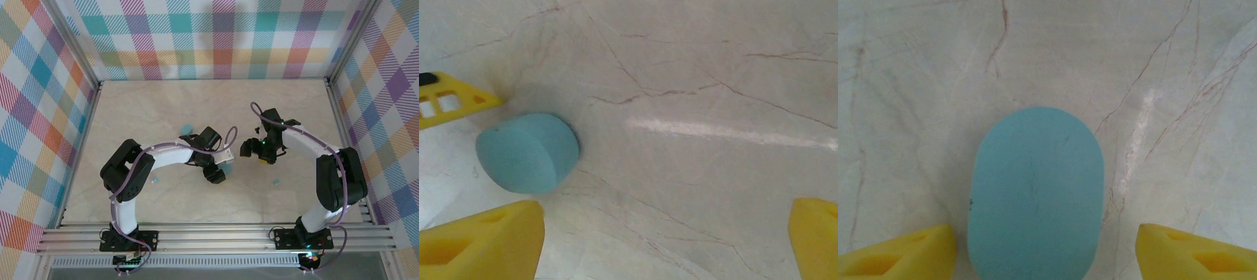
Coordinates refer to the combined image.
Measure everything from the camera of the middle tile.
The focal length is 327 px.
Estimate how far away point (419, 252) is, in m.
0.068
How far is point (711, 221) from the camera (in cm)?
16.1
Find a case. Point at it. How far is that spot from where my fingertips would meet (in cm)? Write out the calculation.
Where the fingertips would meet: pixel (665, 216), depth ≈ 9.3 cm
Case: pixel (527, 153), depth ≈ 16.4 cm
Ahead = object depth − fingertip depth = 16.4 − 9.3 = 7.1 cm
Right of the fingertips ≈ -6.9 cm
Down from the fingertips ≈ -0.5 cm
Total distance = √(ahead² + right² + down²) = √(7.1² + (-6.9)² + (-0.5)²) = 9.9 cm
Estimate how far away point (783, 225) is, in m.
0.144
